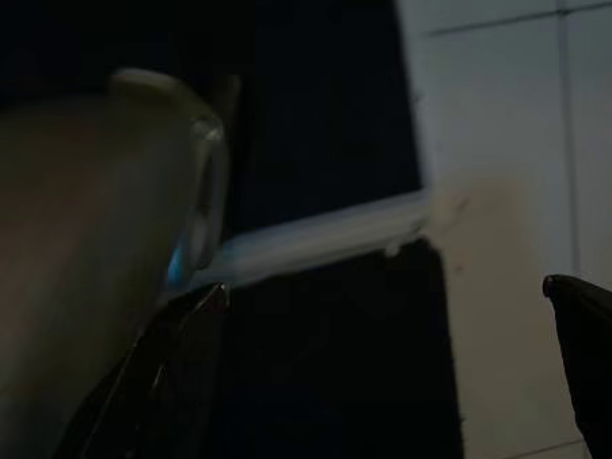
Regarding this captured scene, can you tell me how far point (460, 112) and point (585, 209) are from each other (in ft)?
0.731

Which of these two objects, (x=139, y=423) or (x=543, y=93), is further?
(x=543, y=93)

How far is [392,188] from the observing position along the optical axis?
663 millimetres

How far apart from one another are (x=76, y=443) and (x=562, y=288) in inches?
3.49

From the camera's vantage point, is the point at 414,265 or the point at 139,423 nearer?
the point at 139,423

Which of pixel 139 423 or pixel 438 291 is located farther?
pixel 438 291

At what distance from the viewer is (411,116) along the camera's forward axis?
64.8cm

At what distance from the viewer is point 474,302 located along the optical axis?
0.714 metres

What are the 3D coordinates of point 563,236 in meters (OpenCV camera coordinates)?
(0.343, 0.010, 0.708)

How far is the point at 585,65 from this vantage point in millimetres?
664

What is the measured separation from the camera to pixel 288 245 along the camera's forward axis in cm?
66.3

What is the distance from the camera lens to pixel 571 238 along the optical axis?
0.710 m

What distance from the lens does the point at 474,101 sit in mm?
655

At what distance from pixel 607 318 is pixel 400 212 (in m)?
0.590

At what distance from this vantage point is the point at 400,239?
0.683 metres

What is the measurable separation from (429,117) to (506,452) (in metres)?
0.512

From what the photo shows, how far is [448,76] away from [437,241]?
20.2cm

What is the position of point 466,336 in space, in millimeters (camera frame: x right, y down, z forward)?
(216, 143, 728)

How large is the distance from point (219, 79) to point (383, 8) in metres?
0.203

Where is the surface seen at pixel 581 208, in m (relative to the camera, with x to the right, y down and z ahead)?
(0.365, -0.028, 0.704)

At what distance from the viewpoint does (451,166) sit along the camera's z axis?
669mm
